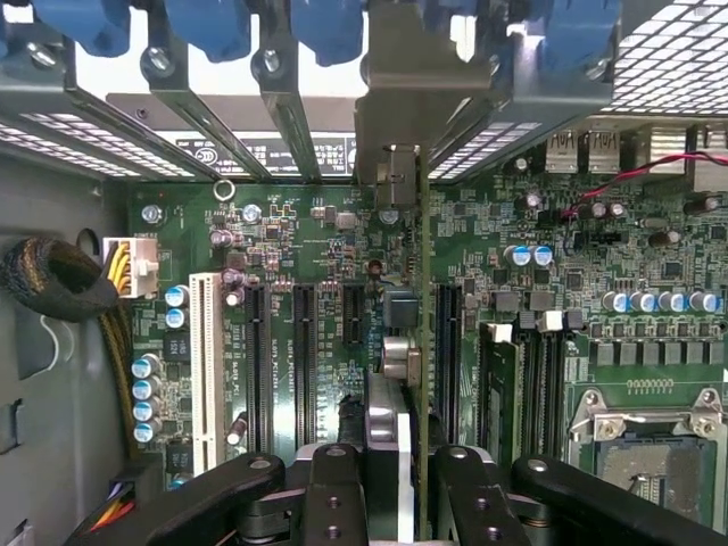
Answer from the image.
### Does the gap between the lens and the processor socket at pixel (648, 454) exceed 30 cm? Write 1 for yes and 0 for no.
0

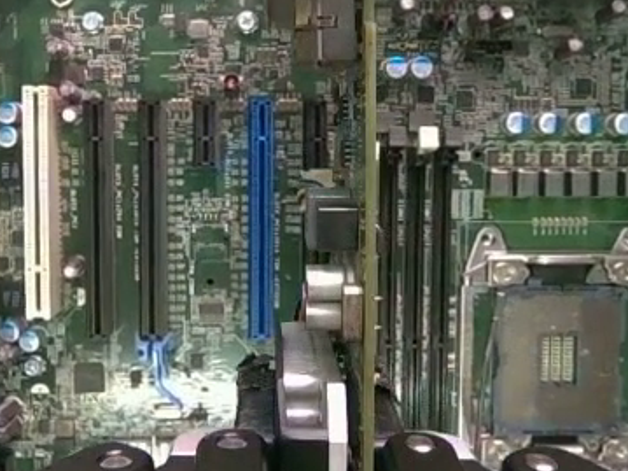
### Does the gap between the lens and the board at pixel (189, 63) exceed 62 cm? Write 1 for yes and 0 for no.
0

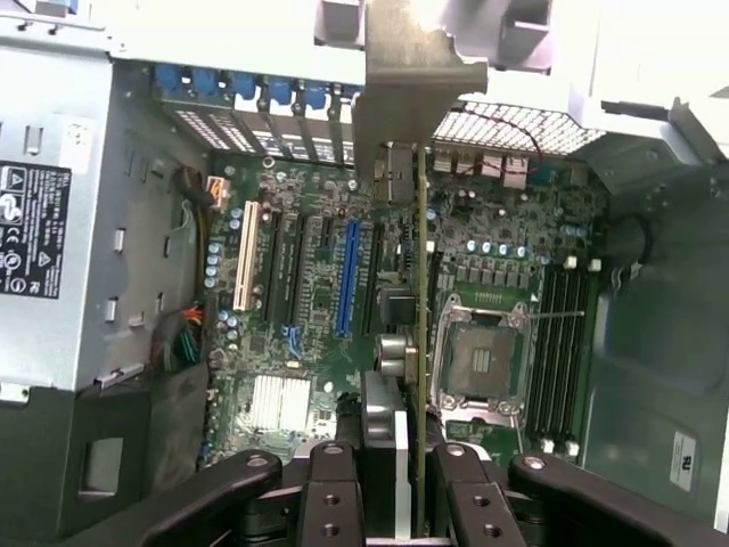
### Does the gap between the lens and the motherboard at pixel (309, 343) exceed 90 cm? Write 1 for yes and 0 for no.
0

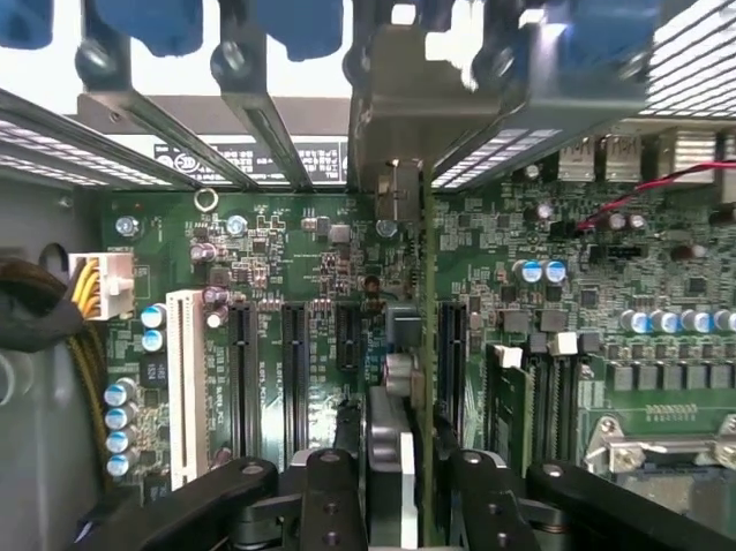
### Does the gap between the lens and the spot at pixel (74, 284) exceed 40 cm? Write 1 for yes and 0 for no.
0

